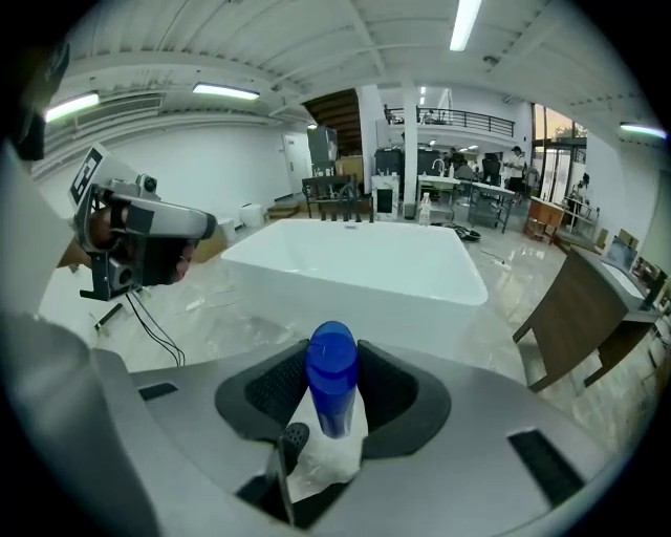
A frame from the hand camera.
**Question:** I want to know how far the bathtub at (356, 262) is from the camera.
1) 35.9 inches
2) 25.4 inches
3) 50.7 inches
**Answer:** 3

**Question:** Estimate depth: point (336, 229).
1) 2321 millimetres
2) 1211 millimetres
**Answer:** 2

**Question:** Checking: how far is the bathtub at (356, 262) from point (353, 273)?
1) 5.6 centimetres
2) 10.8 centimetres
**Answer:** 2

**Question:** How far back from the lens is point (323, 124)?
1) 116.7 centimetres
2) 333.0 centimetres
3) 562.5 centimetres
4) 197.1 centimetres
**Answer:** 2

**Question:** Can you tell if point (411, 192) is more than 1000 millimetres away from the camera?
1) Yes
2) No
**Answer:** 1

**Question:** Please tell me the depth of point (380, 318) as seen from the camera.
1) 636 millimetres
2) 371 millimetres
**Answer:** 1

